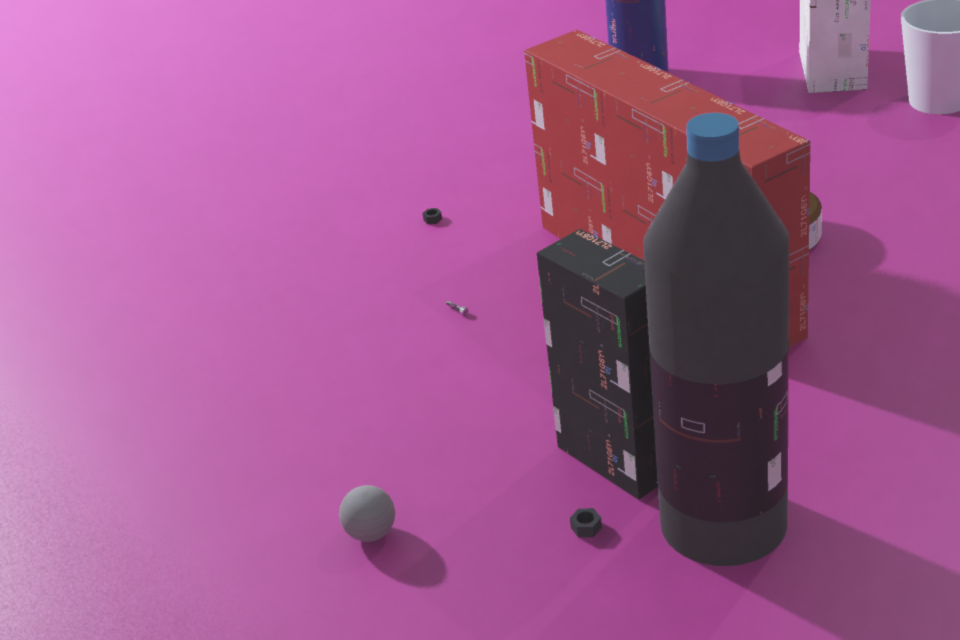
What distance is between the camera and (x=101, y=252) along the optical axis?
1.441 m

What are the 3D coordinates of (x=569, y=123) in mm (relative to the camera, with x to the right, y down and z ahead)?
(76, -168, 1266)

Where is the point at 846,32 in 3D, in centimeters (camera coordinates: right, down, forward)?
(37.1, -29.1, 150.2)

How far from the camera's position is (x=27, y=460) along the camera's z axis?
3.882 feet

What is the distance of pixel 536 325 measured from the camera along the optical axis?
125.6cm

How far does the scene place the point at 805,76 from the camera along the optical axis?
1569 mm

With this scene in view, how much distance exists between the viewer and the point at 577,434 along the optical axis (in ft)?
3.573

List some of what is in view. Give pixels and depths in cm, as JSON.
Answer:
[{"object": "box", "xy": [600, 358], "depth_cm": 101.8}, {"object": "bottle", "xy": [719, 354], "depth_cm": 89.9}]

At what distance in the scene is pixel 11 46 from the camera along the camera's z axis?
1.898 m

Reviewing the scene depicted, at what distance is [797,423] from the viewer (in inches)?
43.80

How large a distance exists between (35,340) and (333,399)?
0.308m

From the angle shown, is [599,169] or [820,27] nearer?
[599,169]

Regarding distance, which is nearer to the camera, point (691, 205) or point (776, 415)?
point (691, 205)

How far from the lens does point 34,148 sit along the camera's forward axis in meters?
1.646

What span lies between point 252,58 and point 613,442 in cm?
90.7

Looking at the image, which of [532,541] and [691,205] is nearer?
[691,205]

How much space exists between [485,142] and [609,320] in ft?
1.916

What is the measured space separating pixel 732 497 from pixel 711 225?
0.655 feet
